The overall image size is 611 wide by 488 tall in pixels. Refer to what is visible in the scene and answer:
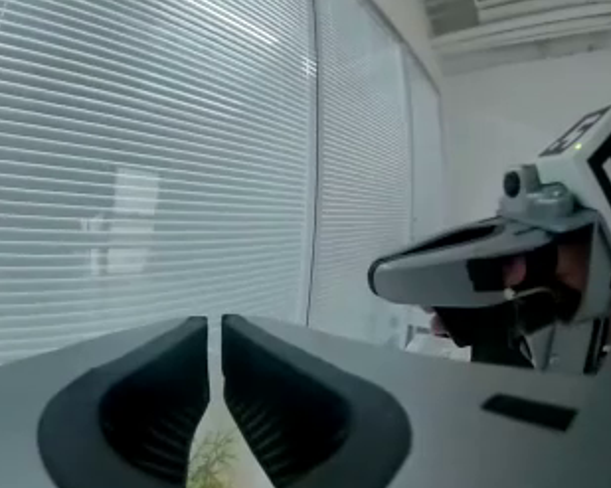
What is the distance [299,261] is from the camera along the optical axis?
3.188ft

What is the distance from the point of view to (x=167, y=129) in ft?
1.80

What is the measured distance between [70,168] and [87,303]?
260 millimetres

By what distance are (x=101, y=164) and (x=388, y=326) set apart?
1651 millimetres

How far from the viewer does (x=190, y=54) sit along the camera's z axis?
0.56 meters

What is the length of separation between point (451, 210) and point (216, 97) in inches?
106.03

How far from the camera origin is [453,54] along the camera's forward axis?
258.5cm

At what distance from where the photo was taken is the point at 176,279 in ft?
2.05

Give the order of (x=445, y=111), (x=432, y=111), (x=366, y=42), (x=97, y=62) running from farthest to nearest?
(x=445, y=111)
(x=432, y=111)
(x=366, y=42)
(x=97, y=62)

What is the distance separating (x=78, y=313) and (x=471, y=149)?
3.17 meters

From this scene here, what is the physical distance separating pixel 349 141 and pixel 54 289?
1.08m

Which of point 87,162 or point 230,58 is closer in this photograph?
point 87,162

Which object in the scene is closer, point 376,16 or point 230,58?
point 230,58

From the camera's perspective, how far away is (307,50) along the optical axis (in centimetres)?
90.6

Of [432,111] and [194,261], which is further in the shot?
[432,111]

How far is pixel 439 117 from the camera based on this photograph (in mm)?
2608

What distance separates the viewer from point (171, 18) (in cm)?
50.1

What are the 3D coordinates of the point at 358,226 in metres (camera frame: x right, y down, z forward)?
(0.222, -0.070, 1.278)

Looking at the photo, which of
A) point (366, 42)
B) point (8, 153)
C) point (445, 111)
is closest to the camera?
point (8, 153)

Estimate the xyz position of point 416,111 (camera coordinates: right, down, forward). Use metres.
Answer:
(0.791, -0.857, 1.942)

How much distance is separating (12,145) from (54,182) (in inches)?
3.88

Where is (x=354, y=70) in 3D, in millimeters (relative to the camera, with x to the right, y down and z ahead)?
(250, -732, 1184)

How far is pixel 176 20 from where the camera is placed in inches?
20.23
